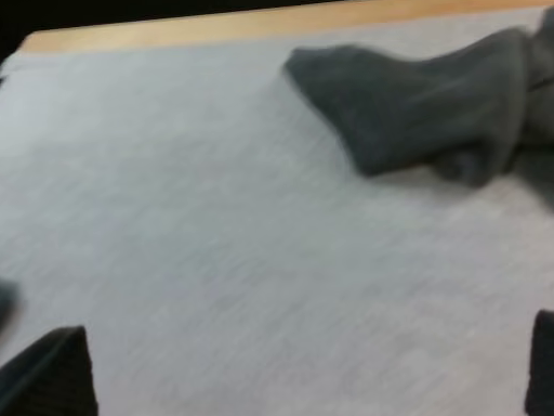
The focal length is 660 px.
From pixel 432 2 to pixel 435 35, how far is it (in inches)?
1.99

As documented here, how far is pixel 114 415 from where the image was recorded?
0.490 metres

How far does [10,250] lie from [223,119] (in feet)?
0.798

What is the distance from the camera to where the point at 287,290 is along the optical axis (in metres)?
0.495

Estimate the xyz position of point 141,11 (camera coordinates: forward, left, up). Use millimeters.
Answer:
(1116, 227, 329)

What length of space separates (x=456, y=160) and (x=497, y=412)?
0.178 m

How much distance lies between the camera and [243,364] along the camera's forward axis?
473 mm

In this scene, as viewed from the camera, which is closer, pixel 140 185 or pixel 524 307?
pixel 524 307

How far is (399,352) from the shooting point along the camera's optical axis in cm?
43.4

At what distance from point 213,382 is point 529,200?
10.12 inches

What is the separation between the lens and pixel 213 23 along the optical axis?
73.2cm

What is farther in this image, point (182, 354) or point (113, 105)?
point (113, 105)

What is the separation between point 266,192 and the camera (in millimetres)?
558

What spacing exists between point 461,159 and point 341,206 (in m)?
0.099

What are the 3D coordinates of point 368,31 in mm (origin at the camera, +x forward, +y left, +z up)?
(624, -86, 165)

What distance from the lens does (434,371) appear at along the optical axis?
418 mm

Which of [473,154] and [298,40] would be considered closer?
[473,154]

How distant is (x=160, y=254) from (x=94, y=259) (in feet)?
0.228

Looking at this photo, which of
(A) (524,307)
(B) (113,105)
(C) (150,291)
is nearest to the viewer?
(A) (524,307)

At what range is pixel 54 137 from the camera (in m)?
0.723

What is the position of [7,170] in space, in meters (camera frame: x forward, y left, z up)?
(0.722, 0.294, 0.041)

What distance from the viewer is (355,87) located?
540 millimetres

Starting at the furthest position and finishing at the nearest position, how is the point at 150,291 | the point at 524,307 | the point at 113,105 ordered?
the point at 113,105 > the point at 150,291 > the point at 524,307
